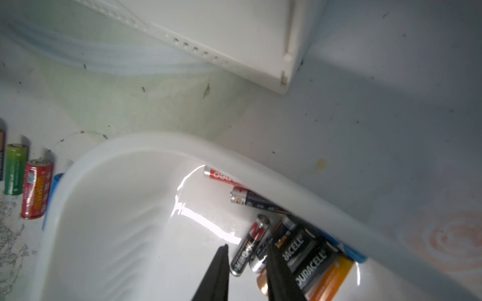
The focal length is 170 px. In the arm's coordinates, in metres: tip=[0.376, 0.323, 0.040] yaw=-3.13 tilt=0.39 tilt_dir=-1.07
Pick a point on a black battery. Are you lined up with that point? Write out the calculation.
Black battery: at (257, 232)
Where the gripper would land: (248, 232)
Offset right in the image ~ 0.006 m
Offset up in the image ~ 0.002 m
Image right, in the arm's axes = (cos(yaw), sin(yaw)) = (cos(-3.13), sin(-3.13)) = (-1.000, -0.012)
Image up, in the arm's axes = (-sin(yaw), cos(yaw)) = (0.012, -1.000)
Move = offset right * image right + offset up * image up = 0.006 * (-1.000, -0.012) + 0.002 * (0.012, -1.000) = (-0.006, -0.002) m
New position = tip + move = (0.376, 0.323) + (-0.006, -0.002) = (0.370, 0.321) m
Length of the move = sqrt((-0.006)**2 + (-0.002)**2) = 0.006 m
Lined up (within 0.02 m)? 0.006 < 0.02, so yes
